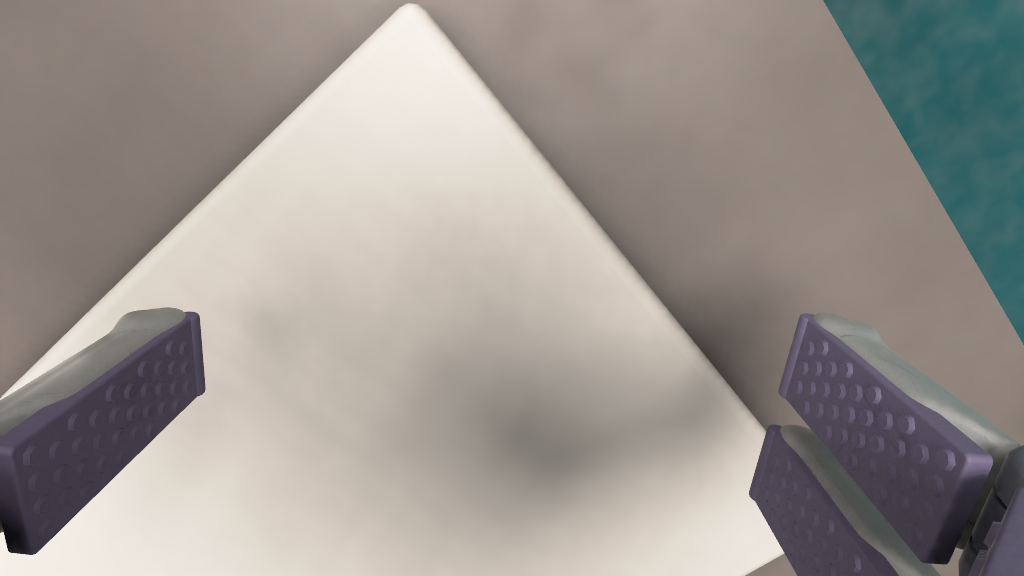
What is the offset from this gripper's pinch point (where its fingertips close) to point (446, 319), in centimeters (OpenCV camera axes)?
(-1.6, -1.0, 5.9)

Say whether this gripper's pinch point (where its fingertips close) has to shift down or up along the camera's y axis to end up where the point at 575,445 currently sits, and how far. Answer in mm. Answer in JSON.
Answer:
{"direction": "down", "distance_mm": 33}

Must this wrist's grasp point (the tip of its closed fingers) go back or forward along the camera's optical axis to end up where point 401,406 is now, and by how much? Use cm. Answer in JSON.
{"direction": "forward", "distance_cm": 7.0}

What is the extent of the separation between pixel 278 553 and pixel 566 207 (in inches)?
6.41

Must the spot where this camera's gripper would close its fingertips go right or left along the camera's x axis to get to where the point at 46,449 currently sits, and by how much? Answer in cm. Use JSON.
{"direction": "left", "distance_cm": 6.1}

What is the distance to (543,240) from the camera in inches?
7.04

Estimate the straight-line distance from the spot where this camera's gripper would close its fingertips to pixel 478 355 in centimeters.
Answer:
6.4

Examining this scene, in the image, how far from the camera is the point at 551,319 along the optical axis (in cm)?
18.7

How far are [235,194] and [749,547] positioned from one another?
0.206 metres

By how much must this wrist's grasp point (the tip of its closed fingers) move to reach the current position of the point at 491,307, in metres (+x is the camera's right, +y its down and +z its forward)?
(-0.002, -0.013, 0.058)

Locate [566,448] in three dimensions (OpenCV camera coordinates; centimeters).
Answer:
(1.8, 5.3, 20.4)

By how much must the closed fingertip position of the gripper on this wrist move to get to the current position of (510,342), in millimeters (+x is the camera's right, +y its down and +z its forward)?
(4, -2, 62)

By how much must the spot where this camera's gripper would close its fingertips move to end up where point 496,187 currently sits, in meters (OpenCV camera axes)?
(0.000, -0.048, 0.045)

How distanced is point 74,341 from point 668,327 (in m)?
0.187

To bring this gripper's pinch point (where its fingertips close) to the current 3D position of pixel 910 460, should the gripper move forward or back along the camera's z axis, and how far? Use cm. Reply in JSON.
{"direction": "back", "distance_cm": 4.1}

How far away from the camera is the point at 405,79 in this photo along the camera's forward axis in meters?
0.164

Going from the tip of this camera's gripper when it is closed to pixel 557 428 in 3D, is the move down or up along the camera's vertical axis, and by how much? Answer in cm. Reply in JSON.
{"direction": "down", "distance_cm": 2.7}

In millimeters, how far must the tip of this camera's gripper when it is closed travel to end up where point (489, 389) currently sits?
69

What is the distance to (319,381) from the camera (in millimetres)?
197

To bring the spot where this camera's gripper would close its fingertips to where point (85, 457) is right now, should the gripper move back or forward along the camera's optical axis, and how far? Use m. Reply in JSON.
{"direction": "back", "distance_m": 0.034}
